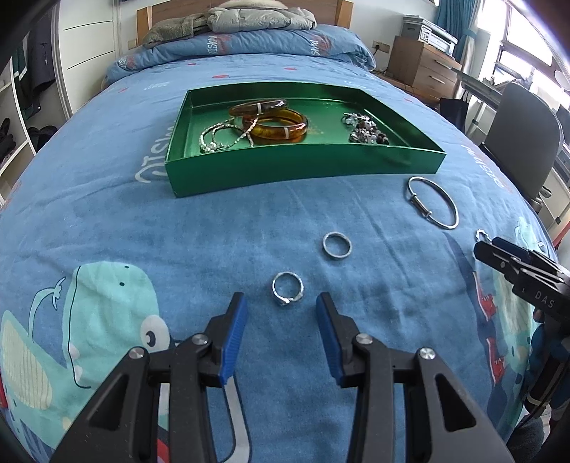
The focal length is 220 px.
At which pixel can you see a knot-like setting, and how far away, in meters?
[288,287], 0.129 meters

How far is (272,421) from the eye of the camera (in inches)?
3.45

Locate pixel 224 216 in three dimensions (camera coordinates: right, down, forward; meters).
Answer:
(-0.042, -0.017, 0.154)

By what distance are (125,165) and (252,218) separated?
0.166 meters

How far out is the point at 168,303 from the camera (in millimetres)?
117

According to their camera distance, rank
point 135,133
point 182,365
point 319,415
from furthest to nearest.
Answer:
point 135,133 → point 319,415 → point 182,365

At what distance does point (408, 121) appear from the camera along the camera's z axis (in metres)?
0.241

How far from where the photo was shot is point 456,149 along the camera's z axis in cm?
31.1

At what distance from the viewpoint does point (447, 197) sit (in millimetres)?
193

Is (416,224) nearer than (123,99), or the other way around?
(416,224)

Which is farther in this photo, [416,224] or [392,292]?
[416,224]

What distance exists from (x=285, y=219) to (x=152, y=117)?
0.295 m

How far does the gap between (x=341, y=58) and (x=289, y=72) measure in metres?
0.784

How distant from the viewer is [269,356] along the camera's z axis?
0.108 metres

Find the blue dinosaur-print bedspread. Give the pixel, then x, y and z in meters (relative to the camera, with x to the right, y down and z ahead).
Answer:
(178,228), at (-0.075, -0.008, 0.145)

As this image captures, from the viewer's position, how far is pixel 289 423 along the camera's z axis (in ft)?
0.287

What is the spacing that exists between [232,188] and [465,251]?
21.9 cm

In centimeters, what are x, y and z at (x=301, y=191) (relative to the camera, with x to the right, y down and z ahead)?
(1.6, -3.9, 17.3)

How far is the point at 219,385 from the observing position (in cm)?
6.2

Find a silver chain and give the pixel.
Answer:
(223, 137)
